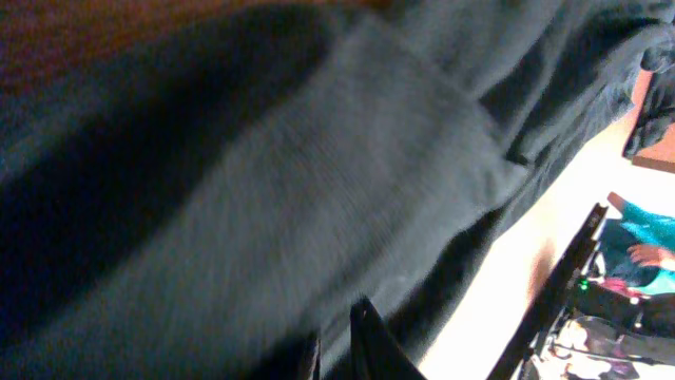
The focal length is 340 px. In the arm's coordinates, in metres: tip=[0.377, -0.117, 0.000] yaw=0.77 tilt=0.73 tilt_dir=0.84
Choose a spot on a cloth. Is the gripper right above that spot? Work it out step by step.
Cloth: at (162, 231)
Spot straight below the gripper: (297, 281)
Gap right in the image ≈ -0.035 m
Gap up in the image ≈ 0.033 m
Image right, in the arm's axes = (cos(yaw), sin(yaw)) = (cos(0.77), sin(0.77)) = (0.718, 0.696)
Image up, in the arm's axes = (-sin(yaw), cos(yaw)) = (-0.696, 0.718)
Move = gap right × image right + gap up × image up = -0.035 × (0.718, 0.696) + 0.033 × (-0.696, 0.718) = (-0.048, -0.001) m
Target = tip + move = (0.377, -0.117) + (-0.048, -0.001) = (0.329, -0.118) m
Length of the move = √((-0.048)² + (-0.001)²) = 0.048 m
Lined up (within 0.02 m)? 0.048 ≥ 0.02, so no
